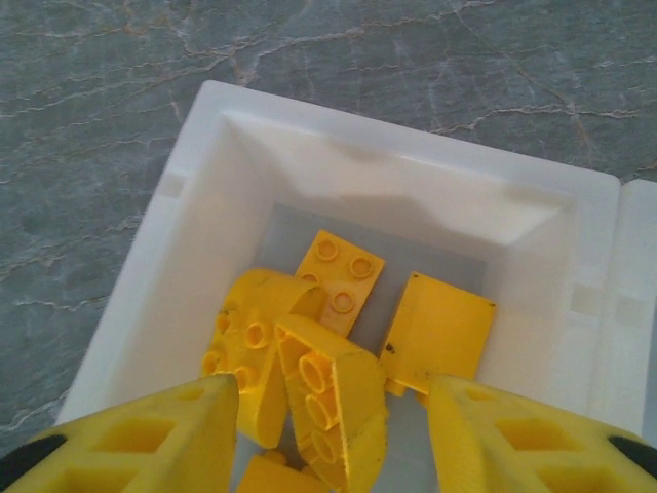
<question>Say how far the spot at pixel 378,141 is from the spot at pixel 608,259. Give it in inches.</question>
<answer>2.6 in.</answer>
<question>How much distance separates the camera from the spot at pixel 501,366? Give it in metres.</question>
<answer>0.124 m.</answer>
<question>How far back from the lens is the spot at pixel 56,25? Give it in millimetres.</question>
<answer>229 mm.</answer>
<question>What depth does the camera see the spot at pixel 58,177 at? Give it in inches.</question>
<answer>8.0 in.</answer>
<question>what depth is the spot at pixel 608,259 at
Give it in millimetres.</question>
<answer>99 mm.</answer>
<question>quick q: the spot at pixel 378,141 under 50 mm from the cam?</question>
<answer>No.</answer>
